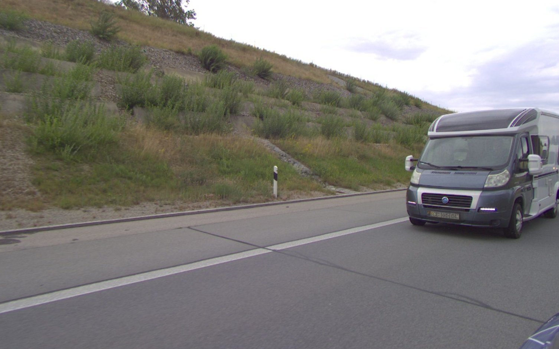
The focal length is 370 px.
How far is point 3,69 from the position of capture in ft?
50.8

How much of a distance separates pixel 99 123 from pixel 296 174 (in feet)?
26.9

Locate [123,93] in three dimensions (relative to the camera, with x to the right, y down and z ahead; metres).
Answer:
(-7.76, -3.90, 17.60)

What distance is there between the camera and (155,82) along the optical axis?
23.3 m

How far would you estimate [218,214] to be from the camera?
9.60m

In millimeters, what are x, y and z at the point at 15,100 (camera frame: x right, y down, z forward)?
(-10672, -2872, 13863)

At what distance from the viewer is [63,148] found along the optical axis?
10960mm

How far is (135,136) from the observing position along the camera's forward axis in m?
13.9

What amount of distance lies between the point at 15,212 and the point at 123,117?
295 inches

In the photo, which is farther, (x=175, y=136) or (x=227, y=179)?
(x=175, y=136)

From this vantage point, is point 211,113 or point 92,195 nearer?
point 92,195

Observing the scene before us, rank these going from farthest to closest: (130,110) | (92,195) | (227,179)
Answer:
(130,110), (227,179), (92,195)

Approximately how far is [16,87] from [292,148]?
12875 millimetres

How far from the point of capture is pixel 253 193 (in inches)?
492

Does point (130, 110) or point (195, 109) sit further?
point (195, 109)

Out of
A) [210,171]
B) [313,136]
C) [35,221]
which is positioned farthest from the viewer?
[313,136]

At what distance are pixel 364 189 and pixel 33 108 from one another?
14.3 meters

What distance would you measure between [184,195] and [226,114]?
889 centimetres

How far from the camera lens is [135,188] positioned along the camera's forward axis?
10829mm

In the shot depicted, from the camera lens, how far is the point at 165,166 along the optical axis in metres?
12.5

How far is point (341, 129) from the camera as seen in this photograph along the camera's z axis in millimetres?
31145

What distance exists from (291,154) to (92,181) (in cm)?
1040

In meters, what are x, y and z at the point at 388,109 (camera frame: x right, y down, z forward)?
(13.32, -7.79, 46.38)
